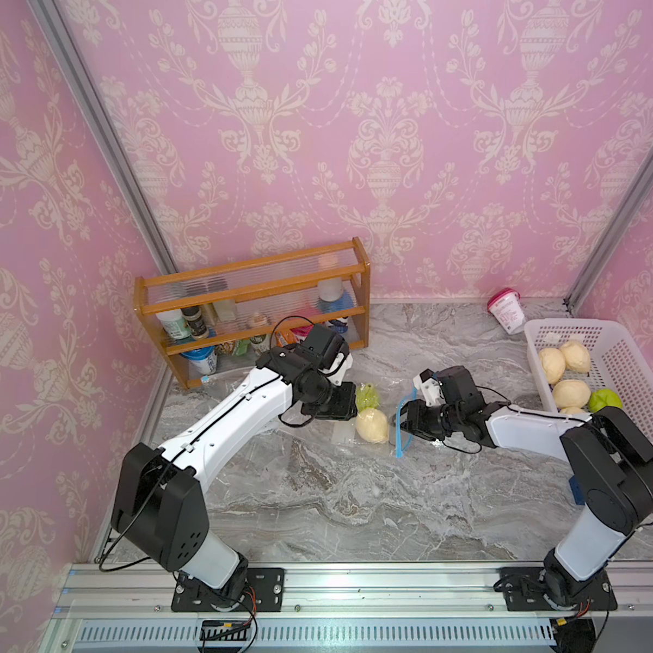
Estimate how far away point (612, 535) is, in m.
0.518
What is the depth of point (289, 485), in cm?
88.0
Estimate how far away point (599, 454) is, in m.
0.487
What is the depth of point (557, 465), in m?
0.906
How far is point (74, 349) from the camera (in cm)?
79.0
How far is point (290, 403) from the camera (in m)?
0.583
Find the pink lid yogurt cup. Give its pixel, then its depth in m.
(504, 303), 1.134 m
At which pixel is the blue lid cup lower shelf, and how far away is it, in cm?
(204, 359), 97.8 cm
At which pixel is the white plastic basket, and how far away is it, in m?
(616, 365), 1.029 m
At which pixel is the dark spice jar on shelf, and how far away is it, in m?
(192, 313), 0.883 m
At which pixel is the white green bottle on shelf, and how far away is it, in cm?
(173, 322), 90.4 cm
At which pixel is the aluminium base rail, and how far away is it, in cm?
(454, 599), 75.0 cm
